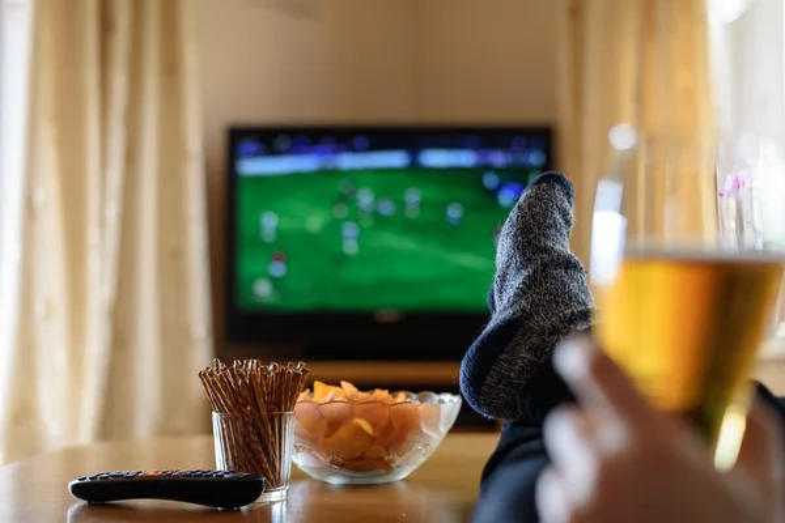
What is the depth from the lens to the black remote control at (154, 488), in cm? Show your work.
Edge pixels: (69, 484), (262, 491)
Physical size across the view ≈ 15.2 cm
Apparent size = √((262 - 69)² + (491 - 484)²) = 193 px
Focal length ≈ 1090 px
Distance = focal length · physical size / apparent size = 1090 · 15.2 / 193 = 85.8 cm
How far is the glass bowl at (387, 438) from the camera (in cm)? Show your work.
Edge pixels: (293, 430), (457, 417)
Physical size across the view ≈ 15.3 cm
Apparent size = √((457 - 293)² + (430 - 417)²) = 165 px
Distance = focal length · physical size / apparent size = 1090 · 15.3 / 165 = 101.1 cm
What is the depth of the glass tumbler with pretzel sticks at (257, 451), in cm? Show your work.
Edge pixels: (259, 415), (259, 502)
Physical size across the view ≈ 7.3 cm
Apparent size = 502 - 415 = 87 px
Distance = focal length · physical size / apparent size = 1090 · 7.3 / 87 = 91.5 cm
